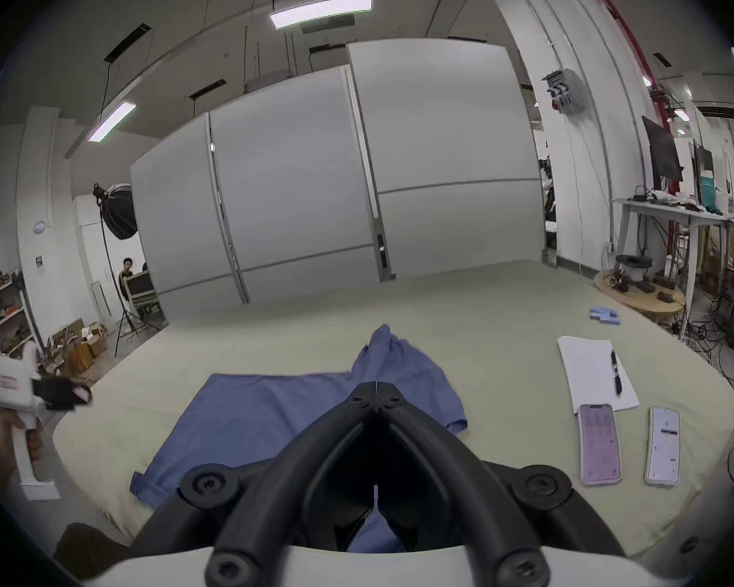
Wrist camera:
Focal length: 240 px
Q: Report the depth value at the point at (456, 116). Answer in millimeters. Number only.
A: 1175
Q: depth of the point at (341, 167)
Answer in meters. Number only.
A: 1.316
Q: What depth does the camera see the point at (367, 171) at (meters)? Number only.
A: 1.320
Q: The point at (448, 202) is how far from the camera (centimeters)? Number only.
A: 136.6
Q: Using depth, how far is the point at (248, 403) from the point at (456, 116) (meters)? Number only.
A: 1.732
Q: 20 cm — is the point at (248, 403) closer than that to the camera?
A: nope
